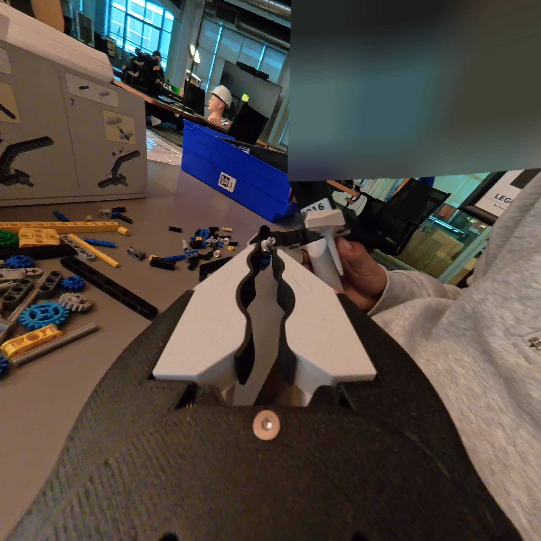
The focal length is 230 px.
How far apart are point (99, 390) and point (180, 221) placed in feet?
0.97

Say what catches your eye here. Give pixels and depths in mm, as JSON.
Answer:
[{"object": "grey table", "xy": [175, 204], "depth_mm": 366}, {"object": "grey sleeve", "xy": [468, 351], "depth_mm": 178}, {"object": "blue bin", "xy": [234, 170], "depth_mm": 486}, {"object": "open instruction booklet", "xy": [73, 132], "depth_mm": 234}]

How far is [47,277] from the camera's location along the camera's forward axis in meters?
0.16

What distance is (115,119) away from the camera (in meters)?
0.27

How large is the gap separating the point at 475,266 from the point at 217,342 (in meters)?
0.35

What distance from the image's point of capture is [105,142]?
26.6 cm

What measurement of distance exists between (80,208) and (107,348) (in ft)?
0.64

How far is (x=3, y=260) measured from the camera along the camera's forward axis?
159 millimetres

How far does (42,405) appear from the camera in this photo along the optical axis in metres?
0.11

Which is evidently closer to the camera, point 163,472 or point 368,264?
point 163,472

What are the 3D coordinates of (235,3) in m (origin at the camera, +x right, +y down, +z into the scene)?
(-0.712, -5.420, 4.608)

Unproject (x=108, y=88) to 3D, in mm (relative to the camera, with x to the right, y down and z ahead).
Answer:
(-180, -203, 253)

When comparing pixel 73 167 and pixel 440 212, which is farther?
pixel 440 212

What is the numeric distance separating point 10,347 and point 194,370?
0.13 meters

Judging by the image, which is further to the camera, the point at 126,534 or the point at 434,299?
the point at 434,299

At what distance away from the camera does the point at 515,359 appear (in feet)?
0.47

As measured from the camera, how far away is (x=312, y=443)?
0.156 feet

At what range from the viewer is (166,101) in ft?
7.10
